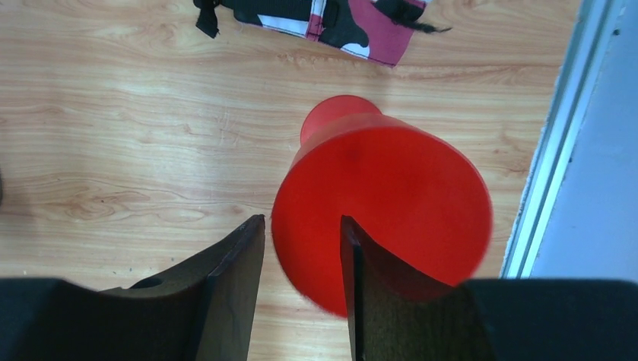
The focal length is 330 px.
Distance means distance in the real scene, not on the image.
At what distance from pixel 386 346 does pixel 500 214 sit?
0.290 metres

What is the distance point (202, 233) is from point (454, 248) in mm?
243

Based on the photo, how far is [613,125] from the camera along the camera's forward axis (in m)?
0.288

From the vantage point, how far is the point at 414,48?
0.252 metres

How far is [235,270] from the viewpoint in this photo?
0.092m

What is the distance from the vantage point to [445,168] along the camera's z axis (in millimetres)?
119

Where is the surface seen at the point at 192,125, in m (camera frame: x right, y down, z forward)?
(-0.106, -0.046, 0.271)

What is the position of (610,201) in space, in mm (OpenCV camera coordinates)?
(257, 18, 289)

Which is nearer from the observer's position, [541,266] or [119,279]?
[119,279]

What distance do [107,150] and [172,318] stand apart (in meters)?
0.280

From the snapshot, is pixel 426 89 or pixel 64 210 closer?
pixel 426 89

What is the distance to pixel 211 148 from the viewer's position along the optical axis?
0.278 metres

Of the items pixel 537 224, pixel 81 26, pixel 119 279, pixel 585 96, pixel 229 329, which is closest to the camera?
pixel 229 329

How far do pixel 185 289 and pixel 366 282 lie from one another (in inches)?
1.61

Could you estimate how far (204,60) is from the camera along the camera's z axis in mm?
253

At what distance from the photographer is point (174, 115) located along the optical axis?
268mm

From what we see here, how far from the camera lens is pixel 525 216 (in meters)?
0.334

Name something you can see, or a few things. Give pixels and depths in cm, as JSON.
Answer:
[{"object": "metal frame rail", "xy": [558, 134], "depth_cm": 30.5}, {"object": "red foot disc", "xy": [391, 195], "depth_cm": 13.3}]
